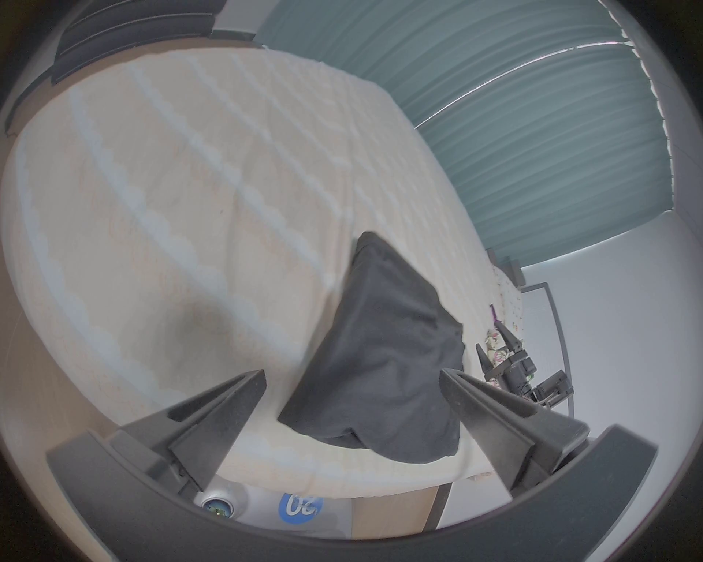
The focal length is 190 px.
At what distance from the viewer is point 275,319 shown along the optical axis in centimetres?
13.1

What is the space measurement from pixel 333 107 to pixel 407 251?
30.9 cm

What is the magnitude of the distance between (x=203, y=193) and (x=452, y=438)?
1.483 ft

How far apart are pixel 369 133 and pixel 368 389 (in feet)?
1.55

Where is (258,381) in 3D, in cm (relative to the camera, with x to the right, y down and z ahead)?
(-4.6, 5.1, 8.4)

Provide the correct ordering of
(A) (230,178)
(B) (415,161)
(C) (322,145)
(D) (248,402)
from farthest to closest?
1. (B) (415,161)
2. (C) (322,145)
3. (A) (230,178)
4. (D) (248,402)

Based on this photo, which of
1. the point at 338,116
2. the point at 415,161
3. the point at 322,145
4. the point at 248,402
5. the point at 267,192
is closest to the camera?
the point at 248,402

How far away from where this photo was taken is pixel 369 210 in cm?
25.3

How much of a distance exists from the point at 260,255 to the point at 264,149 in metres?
0.12

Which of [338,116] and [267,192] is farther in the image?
[338,116]

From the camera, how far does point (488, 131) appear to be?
0.94 m

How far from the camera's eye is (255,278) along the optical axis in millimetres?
129

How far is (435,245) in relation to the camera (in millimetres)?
419

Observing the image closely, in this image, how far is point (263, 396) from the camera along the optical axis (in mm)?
110

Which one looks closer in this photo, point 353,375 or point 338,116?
point 353,375

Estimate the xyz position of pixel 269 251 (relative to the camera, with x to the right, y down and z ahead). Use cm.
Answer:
(-6.3, -2.4, 14.2)

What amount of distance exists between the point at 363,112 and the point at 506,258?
6.675 feet

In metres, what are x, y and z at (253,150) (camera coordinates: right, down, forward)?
(-0.094, -0.128, 0.150)

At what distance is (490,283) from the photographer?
1007mm

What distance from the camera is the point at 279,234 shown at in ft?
0.49

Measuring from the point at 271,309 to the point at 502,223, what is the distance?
1.99 metres

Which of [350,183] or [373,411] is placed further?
[350,183]

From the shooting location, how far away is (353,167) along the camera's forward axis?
0.26 meters
